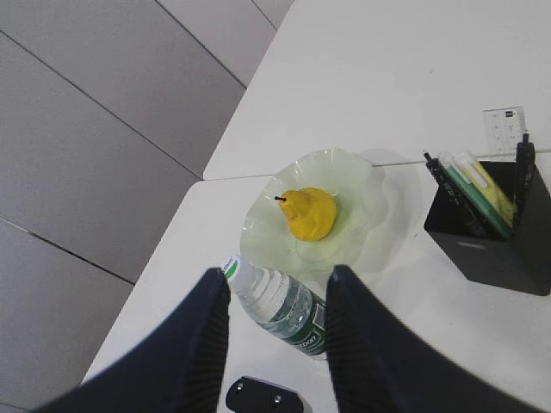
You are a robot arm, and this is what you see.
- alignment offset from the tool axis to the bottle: right 0.01 meters, then down 0.19 meters
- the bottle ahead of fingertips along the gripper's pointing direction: 0.22 meters
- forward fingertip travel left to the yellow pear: 0.39 meters
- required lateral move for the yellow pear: right
